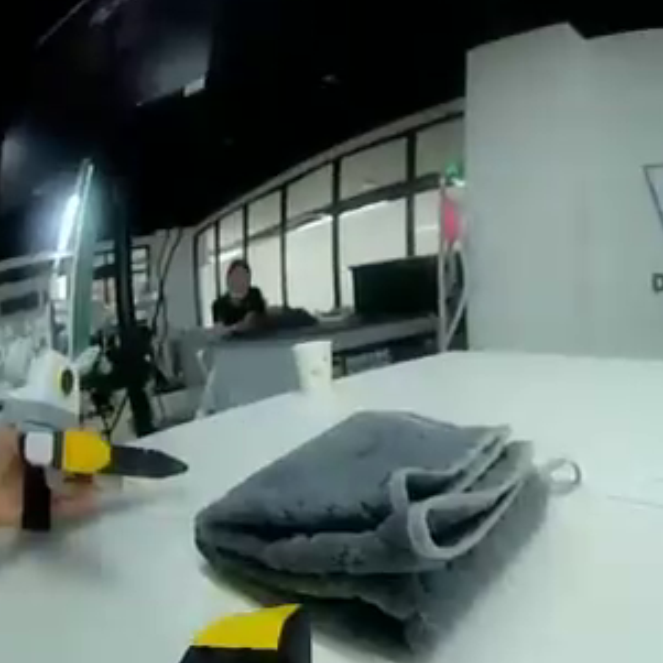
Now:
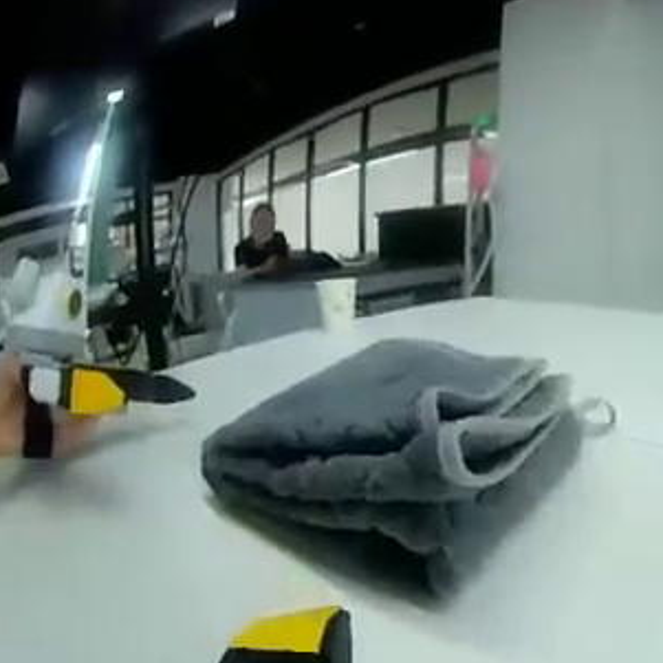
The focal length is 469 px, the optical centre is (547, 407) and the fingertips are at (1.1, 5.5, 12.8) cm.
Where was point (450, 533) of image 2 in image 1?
[425, 599]
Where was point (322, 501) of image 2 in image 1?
[311, 573]
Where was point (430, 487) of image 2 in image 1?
[403, 561]
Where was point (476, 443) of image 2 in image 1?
[443, 518]
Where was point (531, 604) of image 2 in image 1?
[503, 660]
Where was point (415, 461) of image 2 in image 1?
[388, 539]
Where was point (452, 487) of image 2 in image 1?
[422, 560]
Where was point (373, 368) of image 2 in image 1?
[349, 442]
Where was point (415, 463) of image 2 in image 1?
[388, 541]
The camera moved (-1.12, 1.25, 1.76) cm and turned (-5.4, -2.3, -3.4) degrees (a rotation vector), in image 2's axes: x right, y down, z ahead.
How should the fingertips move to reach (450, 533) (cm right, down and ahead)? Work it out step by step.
Same point in image 1: (425, 599)
Lens distortion: too large to triangulate
Depth ~ 17.1 cm
Right of the camera ~ -3.7 cm
Down from the camera ~ 4.8 cm
Offset = (right, down, depth) - fingertips = (-3.7, 4.8, 17.1) - (1.1, 5.5, 12.8) = (-4.8, -0.7, 4.3) cm
If I closed now, would that point be between the fingertips? no
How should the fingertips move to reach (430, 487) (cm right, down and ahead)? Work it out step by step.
Same point in image 1: (403, 561)
Lens distortion: too large to triangulate
Depth ~ 15.7 cm
Right of the camera ~ -4.1 cm
Down from the camera ~ 2.8 cm
Offset = (right, down, depth) - fingertips = (-4.1, 2.8, 15.7) - (1.1, 5.5, 12.8) = (-5.2, -2.7, 2.9) cm
If I closed now, would that point be between the fingertips? no
